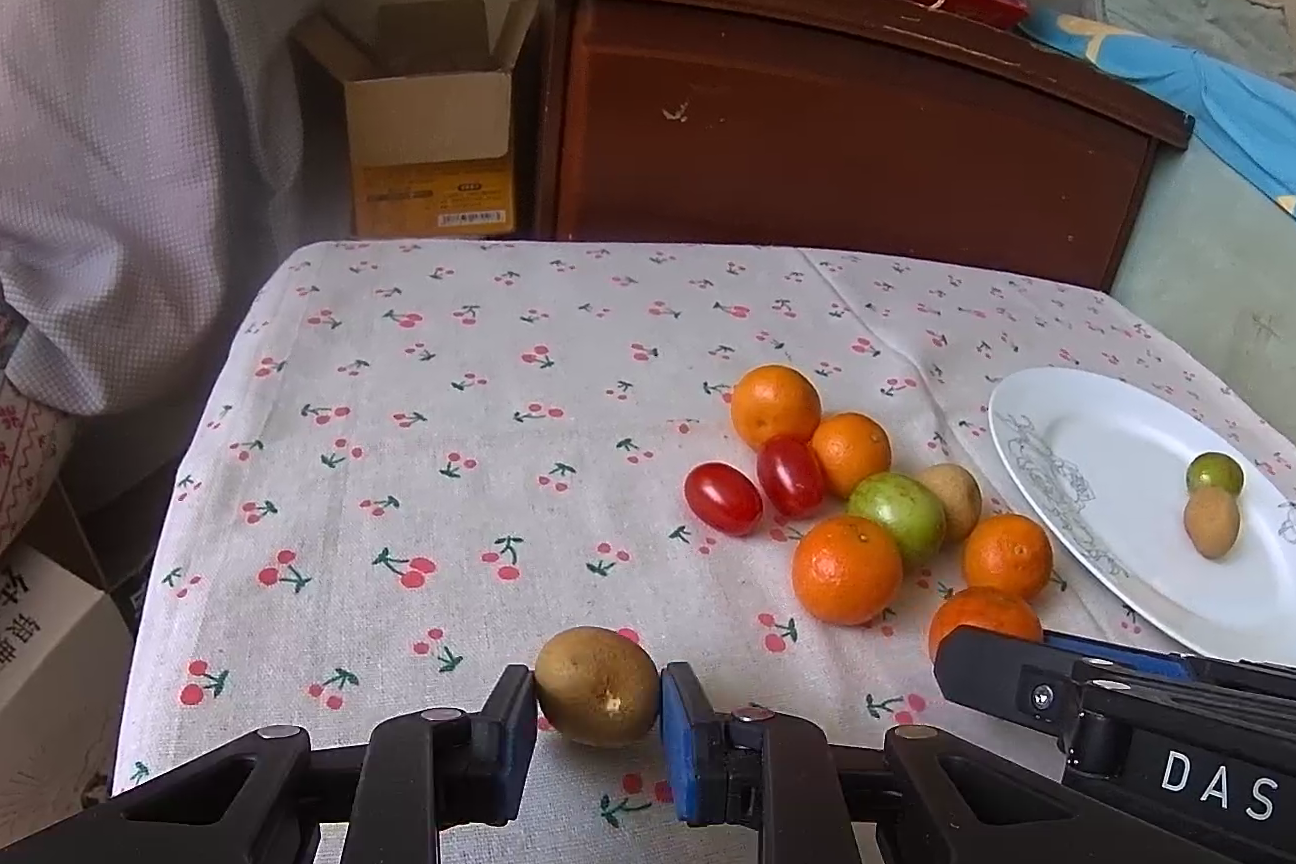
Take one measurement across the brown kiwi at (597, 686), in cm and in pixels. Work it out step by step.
Actual span ≈ 2.4 cm
Opposite edges: (597, 628), (597, 747)
Apparent span = 747 − 628 = 119 px
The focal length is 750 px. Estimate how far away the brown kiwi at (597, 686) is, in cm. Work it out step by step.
Depth = focal length × actual span ÷ apparent span = 750 × 2.4 ÷ 119 = 15.1 cm
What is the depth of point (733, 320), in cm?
34.6
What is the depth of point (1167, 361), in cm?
40.8
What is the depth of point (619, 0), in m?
0.342
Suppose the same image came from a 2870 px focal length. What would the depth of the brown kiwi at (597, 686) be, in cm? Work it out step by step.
Depth = focal length × actual span ÷ apparent span = 2870 × 2.4 ÷ 119 = 57.9 cm
